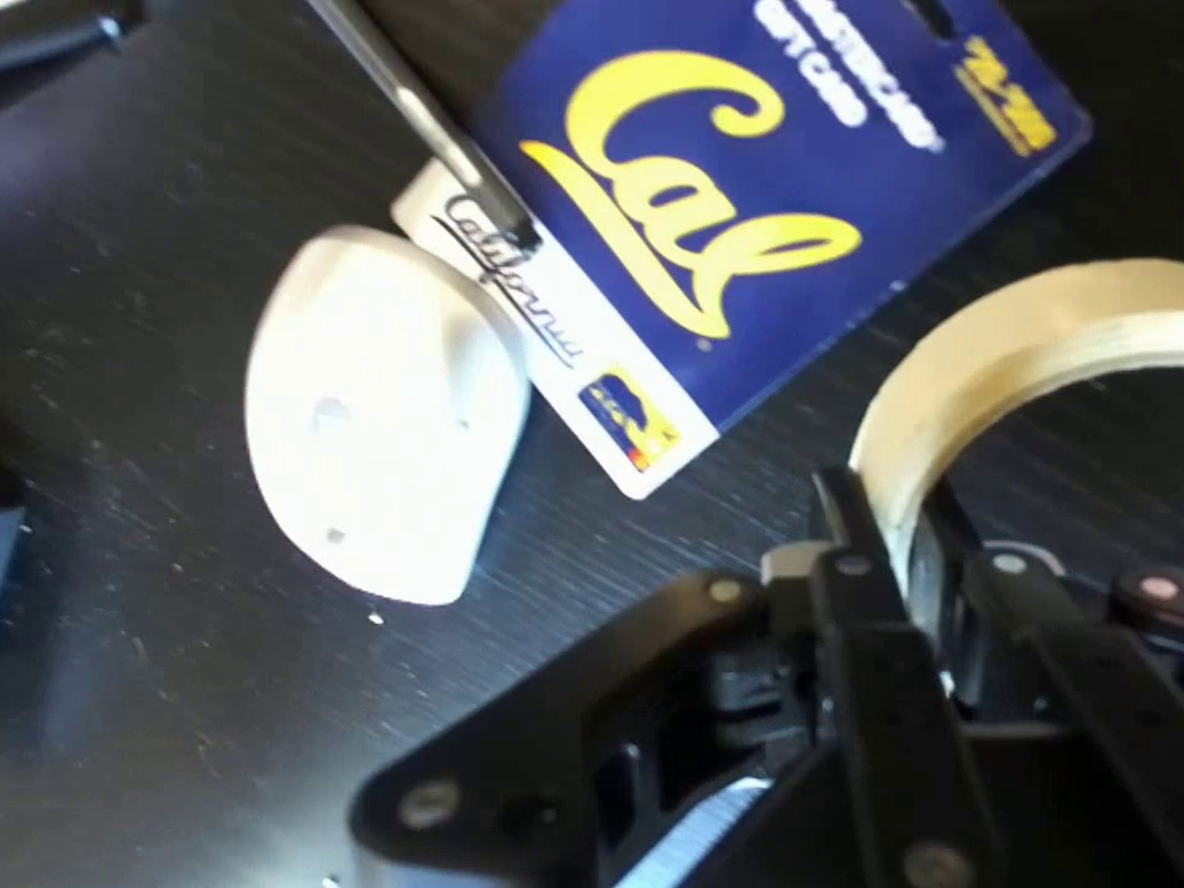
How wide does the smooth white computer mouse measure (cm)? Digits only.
6.5

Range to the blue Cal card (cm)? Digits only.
19.7

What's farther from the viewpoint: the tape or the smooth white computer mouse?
smooth white computer mouse

